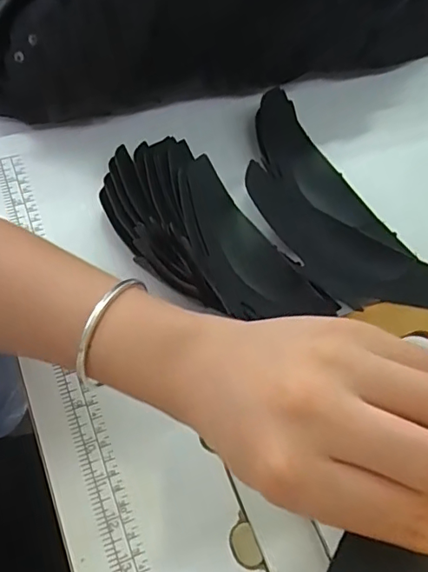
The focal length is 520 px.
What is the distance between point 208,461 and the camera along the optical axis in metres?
0.357

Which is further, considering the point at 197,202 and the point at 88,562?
the point at 197,202

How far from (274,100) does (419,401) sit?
1.224 ft

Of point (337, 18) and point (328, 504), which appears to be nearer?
point (328, 504)

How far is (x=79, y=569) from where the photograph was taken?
31.9 cm

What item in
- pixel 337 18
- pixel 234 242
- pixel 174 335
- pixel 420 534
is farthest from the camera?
pixel 337 18

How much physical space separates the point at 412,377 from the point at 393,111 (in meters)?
0.427

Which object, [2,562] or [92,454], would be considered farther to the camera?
[2,562]

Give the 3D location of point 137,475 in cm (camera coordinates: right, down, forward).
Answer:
(-5.1, 12.6, 34.8)

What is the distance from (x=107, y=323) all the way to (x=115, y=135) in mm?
278

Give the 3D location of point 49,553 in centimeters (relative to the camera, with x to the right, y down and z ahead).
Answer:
(-15.3, 24.8, 48.1)

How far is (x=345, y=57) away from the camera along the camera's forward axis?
0.494 meters

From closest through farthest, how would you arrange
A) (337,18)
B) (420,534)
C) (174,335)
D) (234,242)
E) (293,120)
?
(420,534), (174,335), (234,242), (337,18), (293,120)

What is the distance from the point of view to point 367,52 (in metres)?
0.501

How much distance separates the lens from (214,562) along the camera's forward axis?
13.15 inches

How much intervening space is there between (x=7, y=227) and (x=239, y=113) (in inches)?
10.61

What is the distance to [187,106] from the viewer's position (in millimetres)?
484

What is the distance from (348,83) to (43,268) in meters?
0.381

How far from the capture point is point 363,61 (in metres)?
0.512

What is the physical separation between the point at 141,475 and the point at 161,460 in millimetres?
16

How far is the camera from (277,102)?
0.484m

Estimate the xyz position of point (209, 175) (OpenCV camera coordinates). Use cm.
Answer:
(-0.4, -8.8, 41.2)

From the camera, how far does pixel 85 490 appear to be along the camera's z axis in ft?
1.111
